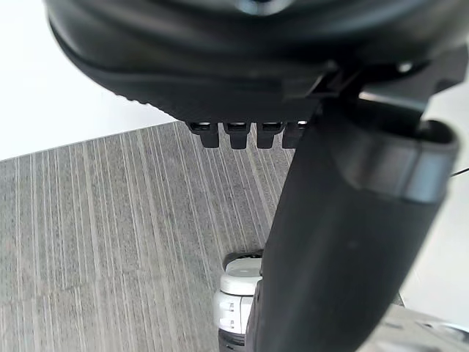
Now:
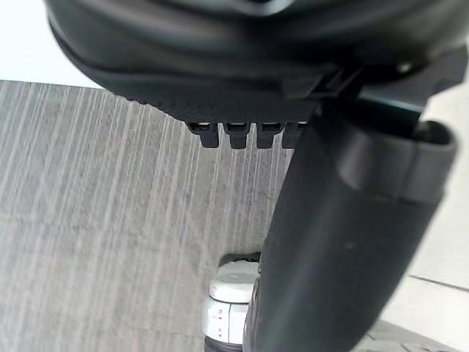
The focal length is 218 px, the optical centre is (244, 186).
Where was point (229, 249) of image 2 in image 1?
[228, 248]
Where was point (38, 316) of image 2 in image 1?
out of view
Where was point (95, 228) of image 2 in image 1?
[89, 281]
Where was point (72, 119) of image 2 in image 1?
[31, 186]
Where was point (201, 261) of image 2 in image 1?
[205, 269]
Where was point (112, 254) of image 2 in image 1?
[115, 299]
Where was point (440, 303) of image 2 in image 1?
hidden
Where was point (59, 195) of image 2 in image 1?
[41, 263]
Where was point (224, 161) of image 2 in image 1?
[193, 171]
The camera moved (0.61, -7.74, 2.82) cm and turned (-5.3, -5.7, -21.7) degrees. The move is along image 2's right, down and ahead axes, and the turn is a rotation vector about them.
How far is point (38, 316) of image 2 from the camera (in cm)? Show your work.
Match in image 1: out of view, so can't triangulate
Estimated depth ≈ 56.3 cm
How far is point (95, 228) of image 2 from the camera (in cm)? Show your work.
Match in image 1: (89, 281)
Lens distortion: small
Corrected for the turn = (89, 281) rotated by (5.3, 5.7, 21.7) degrees = (104, 199)
Parallax in y = 199 - 228 = -29 px
Pixels from centre = 199 - 186 = 13 px
Depth = (focal length * move down - pixels from centre * move ahead) / parallax = (218 * (-7.74) - 13 * 2.82) / (-29) = (-1687.32 - 36.66) / (-29) = -1723.98 / (-29) = 59.4 cm
